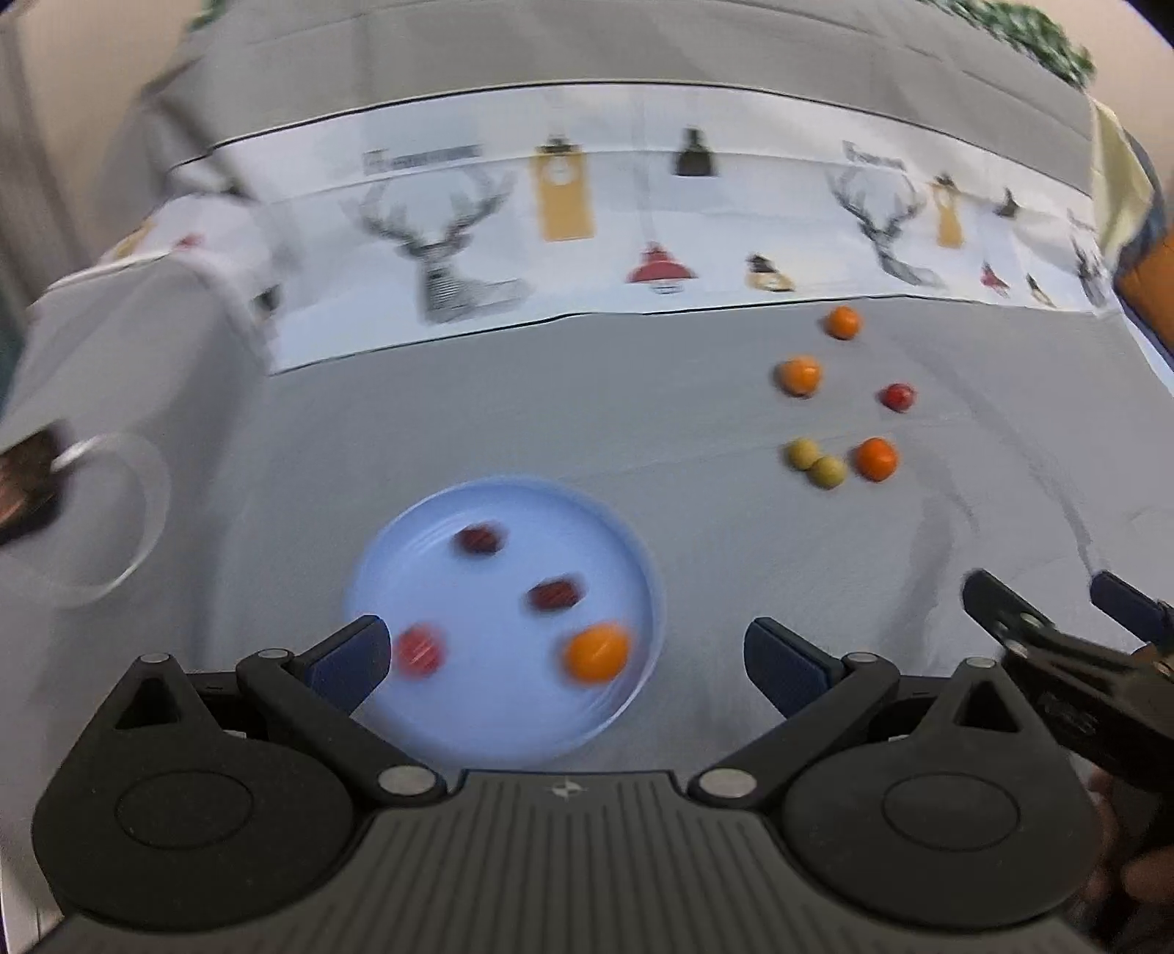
The light blue plate seen at x=439, y=704 from the orange fruit seen at x=599, y=652, distance? Answer in centimetres. Leave out the unit. -> 10.2
gripper aperture needed for the orange fruit seen at x=599, y=652? Answer in centimetres. Leave out the unit. -> 4.1
What's the camera's distance to the light blue plate seen at x=439, y=704? Answer in centimetres. Leave out the unit. -> 30.7
